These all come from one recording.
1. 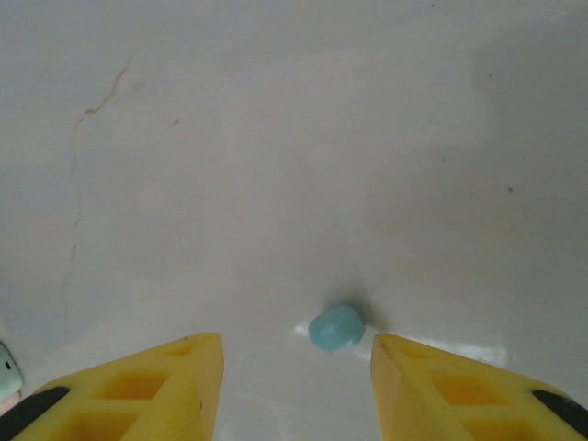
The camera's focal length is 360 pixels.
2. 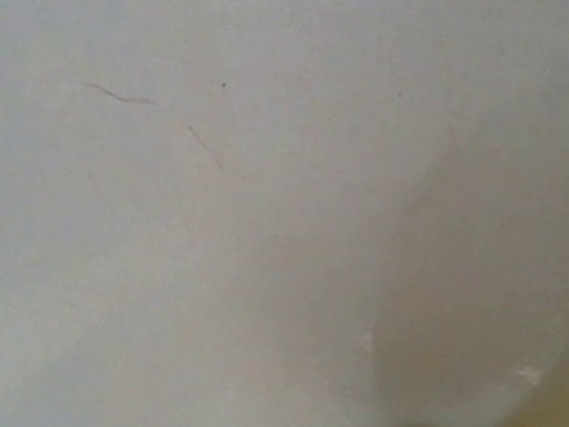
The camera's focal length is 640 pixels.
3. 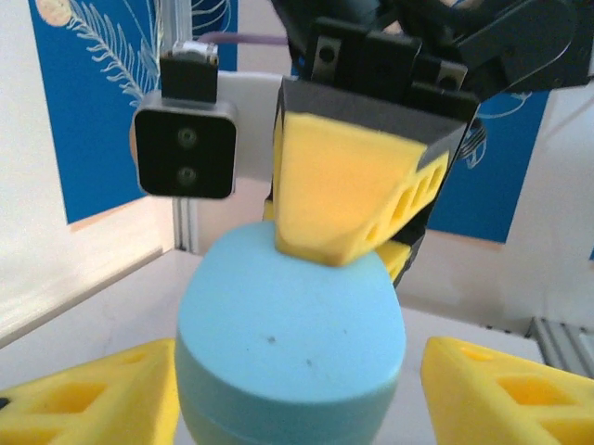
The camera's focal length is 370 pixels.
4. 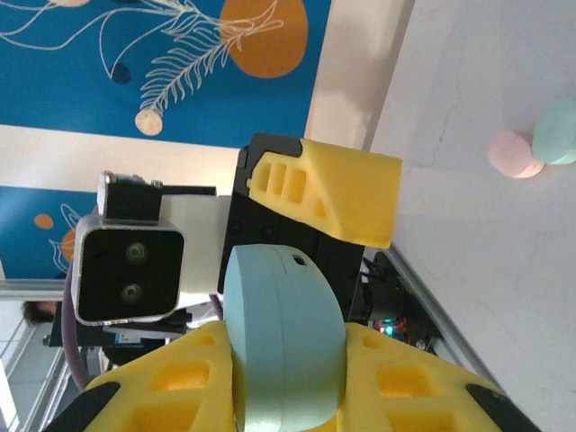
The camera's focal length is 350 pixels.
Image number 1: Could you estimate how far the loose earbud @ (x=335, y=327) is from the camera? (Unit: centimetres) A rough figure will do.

13 cm.

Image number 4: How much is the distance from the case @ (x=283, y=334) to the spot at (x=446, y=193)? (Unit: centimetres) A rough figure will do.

48 cm.

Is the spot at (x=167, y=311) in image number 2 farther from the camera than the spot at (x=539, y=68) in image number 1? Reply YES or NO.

YES.

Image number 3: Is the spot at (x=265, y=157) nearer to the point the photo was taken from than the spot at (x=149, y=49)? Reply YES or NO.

YES.

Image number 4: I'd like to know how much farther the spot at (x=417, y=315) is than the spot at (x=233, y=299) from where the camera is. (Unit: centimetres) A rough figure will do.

45 cm.

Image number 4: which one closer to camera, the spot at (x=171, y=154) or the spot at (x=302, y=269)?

The spot at (x=302, y=269).

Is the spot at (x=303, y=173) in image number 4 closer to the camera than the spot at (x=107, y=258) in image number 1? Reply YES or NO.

YES.

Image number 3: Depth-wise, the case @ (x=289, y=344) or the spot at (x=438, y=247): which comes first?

The case @ (x=289, y=344).

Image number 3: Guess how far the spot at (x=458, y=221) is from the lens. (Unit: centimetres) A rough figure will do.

64 cm.

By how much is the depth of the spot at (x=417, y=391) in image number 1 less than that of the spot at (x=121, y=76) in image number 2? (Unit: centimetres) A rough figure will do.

3 cm.

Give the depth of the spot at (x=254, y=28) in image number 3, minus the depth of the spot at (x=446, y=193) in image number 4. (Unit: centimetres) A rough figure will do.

17 cm.

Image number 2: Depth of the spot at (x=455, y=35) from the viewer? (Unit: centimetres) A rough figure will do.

7 cm.

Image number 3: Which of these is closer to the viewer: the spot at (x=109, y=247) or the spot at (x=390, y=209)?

The spot at (x=390, y=209).

